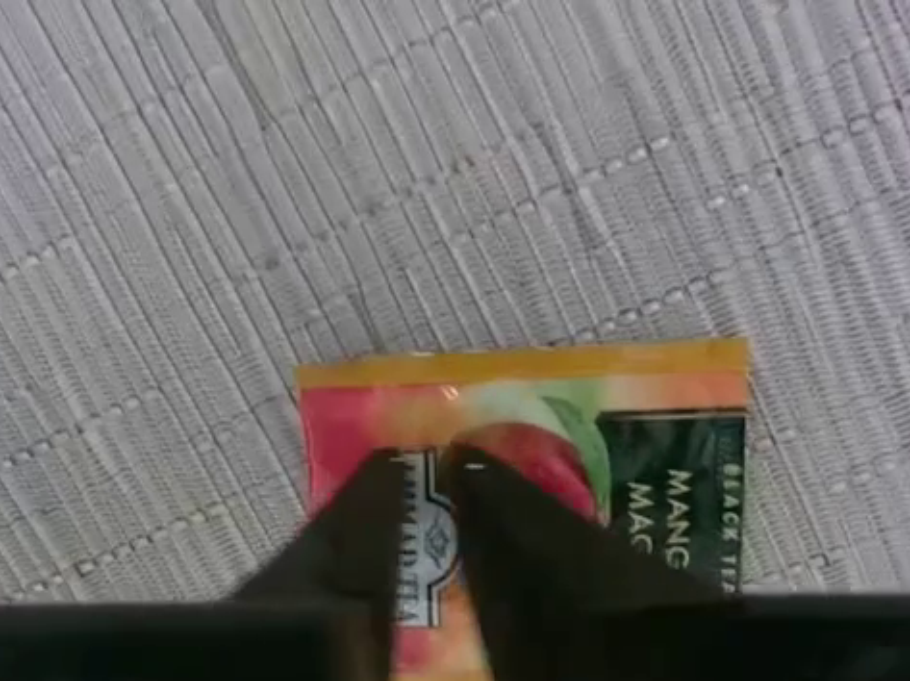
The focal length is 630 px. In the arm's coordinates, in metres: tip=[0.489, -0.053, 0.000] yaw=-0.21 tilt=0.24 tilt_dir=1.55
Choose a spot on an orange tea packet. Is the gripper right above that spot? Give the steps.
Orange tea packet: at (551, 472)
Going straight down, the gripper lands at: (420, 461)
Offset right in the picture ≈ 0.021 m
Offset up in the picture ≈ 0.000 m
Picture right, in the arm's axes = (cos(yaw), sin(yaw)) = (cos(-0.21), sin(-0.21)) = (0.978, -0.208)
Picture up, in the arm's axes = (-sin(yaw), cos(yaw)) = (0.208, 0.978)
Move = offset right × picture right + offset up × picture up = 0.021 × (0.978, -0.208) + 0.000 × (0.208, 0.978) = (0.021, -0.004) m
New position = tip + move = (0.489, -0.053) + (0.021, -0.004) = (0.510, -0.057) m
Length of the move = √(0.021² + (-0.004)²) = 0.021 m
Lined up (within 0.02 m)? 0.021 ≥ 0.02, so no
